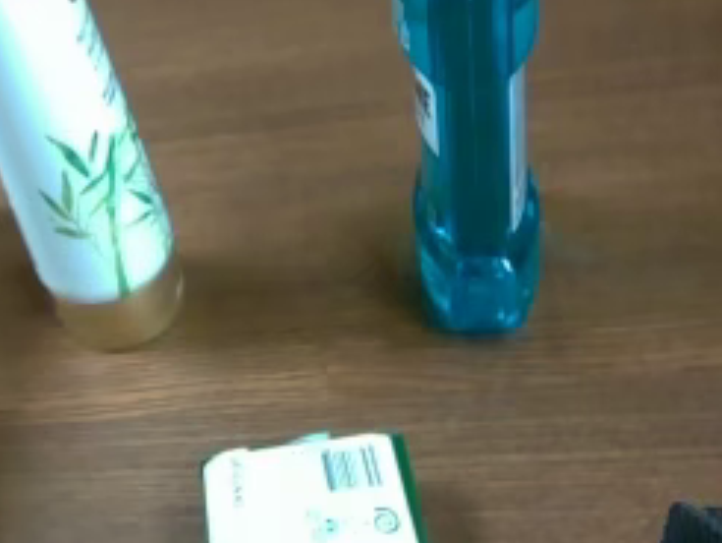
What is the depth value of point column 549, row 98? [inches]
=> About 16.3 inches from the camera.
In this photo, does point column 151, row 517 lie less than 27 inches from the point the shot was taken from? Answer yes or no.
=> Yes.
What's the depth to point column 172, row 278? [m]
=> Roughly 0.336 meters.
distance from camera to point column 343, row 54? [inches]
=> About 18.0 inches from the camera.
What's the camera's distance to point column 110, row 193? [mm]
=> It's 290 millimeters away.
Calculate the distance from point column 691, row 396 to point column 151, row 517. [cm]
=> I'd say 16.3 centimeters.
